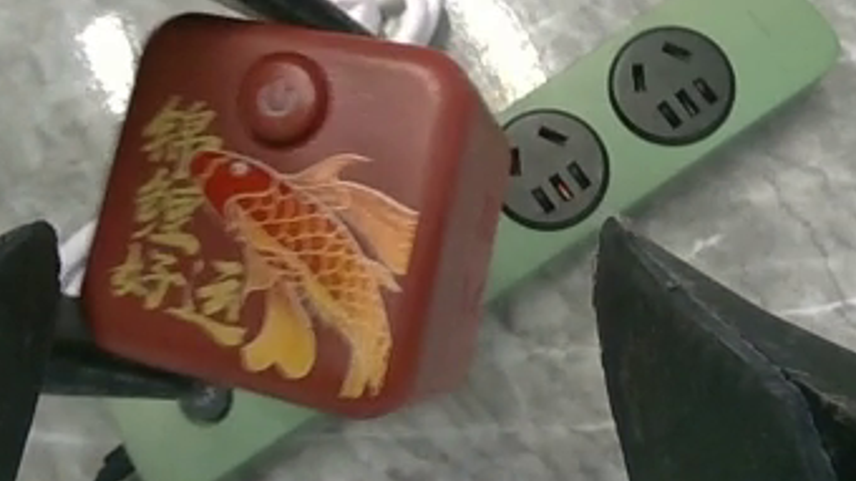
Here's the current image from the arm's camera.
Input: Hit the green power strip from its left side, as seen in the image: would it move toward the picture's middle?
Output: no
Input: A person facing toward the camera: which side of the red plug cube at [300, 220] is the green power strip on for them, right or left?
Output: left
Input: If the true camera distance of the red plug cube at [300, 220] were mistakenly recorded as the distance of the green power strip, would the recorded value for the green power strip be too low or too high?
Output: too low
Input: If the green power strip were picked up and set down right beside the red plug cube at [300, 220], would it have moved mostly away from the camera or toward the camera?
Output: toward the camera
